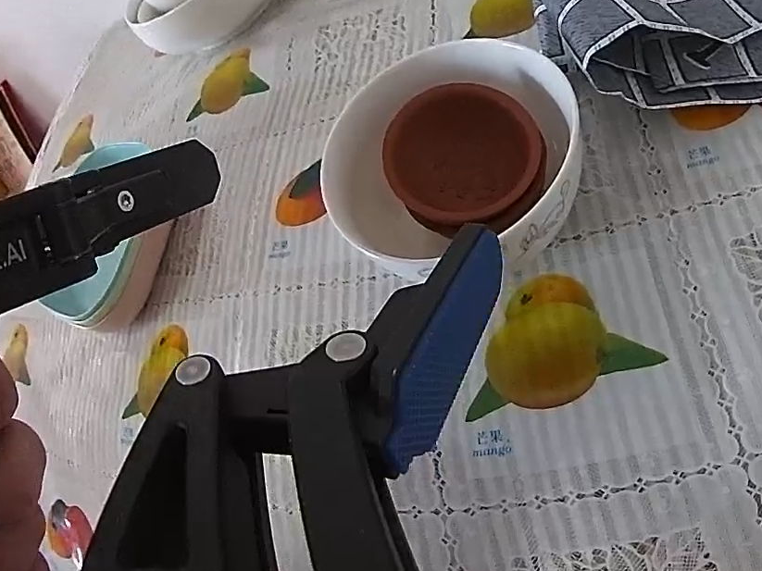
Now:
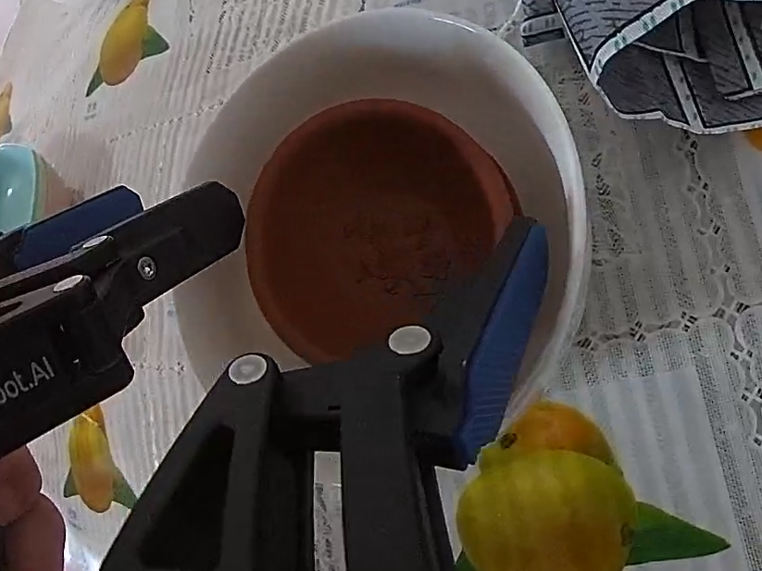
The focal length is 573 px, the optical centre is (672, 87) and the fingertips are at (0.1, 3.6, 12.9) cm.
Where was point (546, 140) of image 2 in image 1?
[563, 112]
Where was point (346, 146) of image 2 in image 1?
[442, 110]
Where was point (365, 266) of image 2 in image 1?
[446, 183]
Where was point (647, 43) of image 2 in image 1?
[615, 61]
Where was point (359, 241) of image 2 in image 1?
[444, 169]
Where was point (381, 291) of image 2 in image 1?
[456, 196]
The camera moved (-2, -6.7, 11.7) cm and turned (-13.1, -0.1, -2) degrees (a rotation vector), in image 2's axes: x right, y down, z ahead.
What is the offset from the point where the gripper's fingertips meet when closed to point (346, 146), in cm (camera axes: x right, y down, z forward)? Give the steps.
Same point in image 1: (442, 110)
Lens distortion: large, but it mostly cancels out here
Without the rotation = (442, 110) rotated by (13.1, 0.1, 2) degrees = (440, -31)
Shift in y = -31 - 146 = -177 px
Pixels from centre = -31 - 87 = -118 px
Depth = (focal length * move down - pixels from centre * move ahead) / shift = (573 * (-6.7) - (-118) * 11.7) / (-177) = (-3839.1 - (-1380.6)) / (-177) = -2458.5 / (-177) = 13.9 cm
Right of the camera: about -9.0 cm
Down from the camera: about 1.6 cm
From the fingertips = (right, down, depth) - fingertips = (-9.0, 1.6, 13.9) - (0.1, 3.6, 12.9) = (-9.1, -2.0, 1.0) cm
Would the fingertips close on that exact spot? no
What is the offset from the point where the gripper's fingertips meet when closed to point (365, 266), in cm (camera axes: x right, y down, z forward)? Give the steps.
Same point in image 1: (446, 183)
Lens distortion: too large to triangulate
Depth by eye: about 12.7 cm
Right of the camera: about -7.9 cm
Down from the camera: about 4.6 cm
From the fingertips = (right, down, depth) - fingertips = (-7.9, 4.6, 12.7) - (0.1, 3.6, 12.9) = (-8.0, 1.0, -0.2) cm
Would the fingertips close on that exact spot? no
